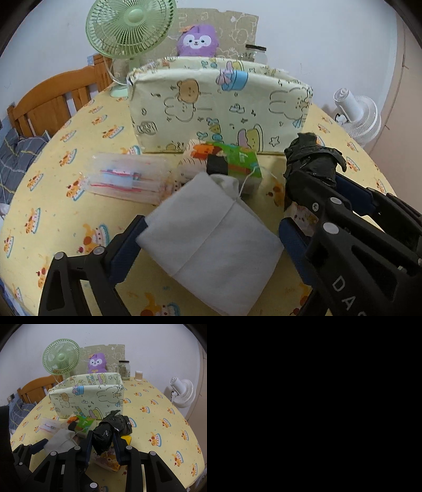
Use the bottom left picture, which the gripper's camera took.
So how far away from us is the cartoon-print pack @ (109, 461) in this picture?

Approximately 109 millimetres.

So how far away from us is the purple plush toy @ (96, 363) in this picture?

Approximately 469 millimetres.

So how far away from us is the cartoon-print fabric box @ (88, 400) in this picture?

Approximately 177 millimetres.

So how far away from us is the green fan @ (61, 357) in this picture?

Approximately 287 millimetres.

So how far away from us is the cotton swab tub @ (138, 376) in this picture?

Approximately 469 millimetres.

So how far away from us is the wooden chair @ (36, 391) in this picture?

Approximately 680 millimetres.

